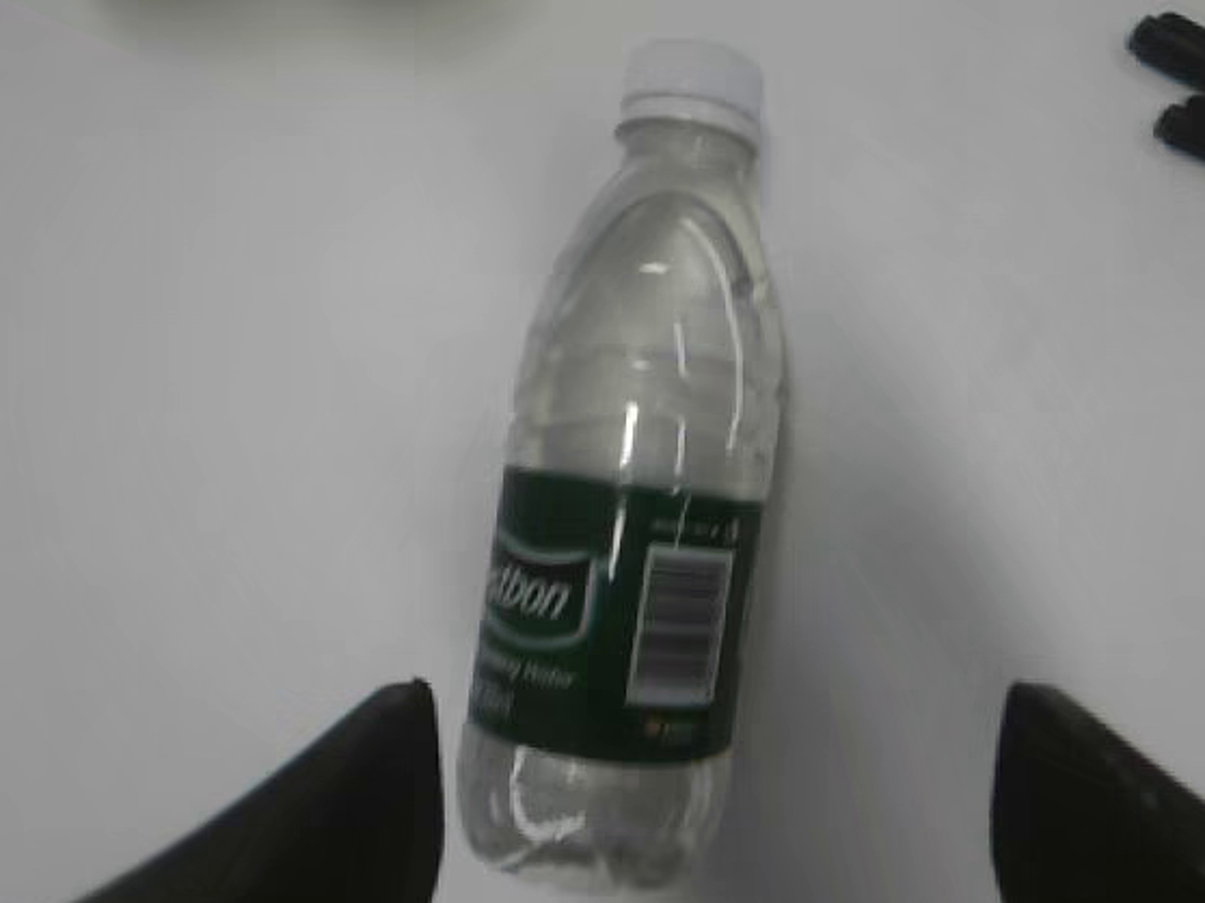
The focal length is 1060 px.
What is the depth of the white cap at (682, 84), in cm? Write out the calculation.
True span ≈ 3.1 cm
Endpoints: (628, 75), (762, 99)
Span in the image = √((762 - 628)² + (99 - 75)²) = 136 px
Distance from the camera = focal length × true span / span in the image = 1060 × 3.1 / 136 = 24.2 cm
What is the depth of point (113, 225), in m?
0.257
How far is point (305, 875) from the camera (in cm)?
8.5
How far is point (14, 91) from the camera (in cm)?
25.6
